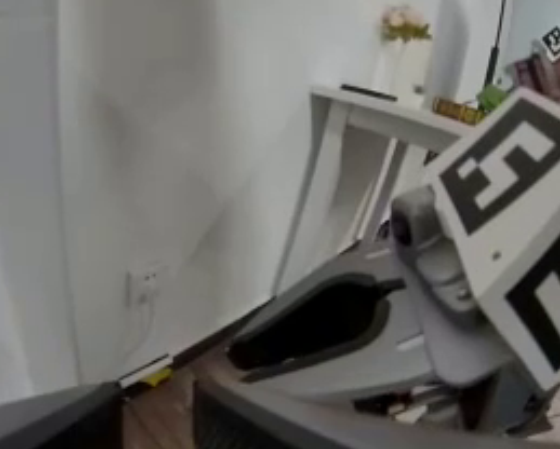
I need the depth offset of the white table near (383,109) relative to the point at (14,16), please. (in cm) Return JSON. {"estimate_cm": 64.3}
camera to the point at (249,171) distance pls
(in cm) Return JSON. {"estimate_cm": 68.6}
How far would I have to move to get from the white table near (383,109) to the point at (154,229) in a straight line, in cm? Return JSON. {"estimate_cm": 52.9}
In three-dimensional space, how far apart are the point at (139,98) and the point at (14,16), in cm? Return JSON. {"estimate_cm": 38.3}
